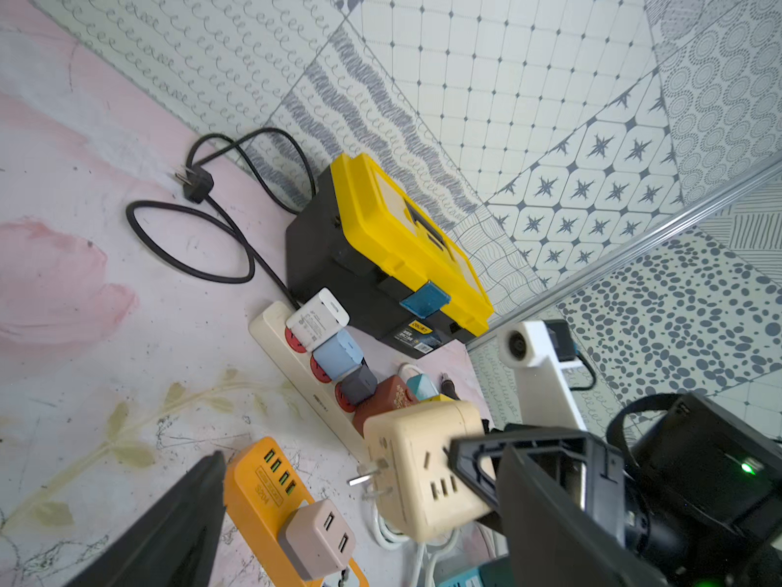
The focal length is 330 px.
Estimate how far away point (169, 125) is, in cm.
46.9
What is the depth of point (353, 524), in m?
0.351
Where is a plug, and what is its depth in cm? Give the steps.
Location: (315, 536)
Endpoints: (289, 560), (346, 523)
Span in pixels = sqrt((346 - 289)^2 + (560 - 523)^2) = 68 px
Real span: about 5.0 cm
Distance from the camera = focal length * real span / span in pixels = 330 * 5.0 / 68 = 24.3 cm
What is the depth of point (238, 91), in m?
0.511
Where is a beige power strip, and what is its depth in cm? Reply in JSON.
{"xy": [266, 328], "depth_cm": 37.2}
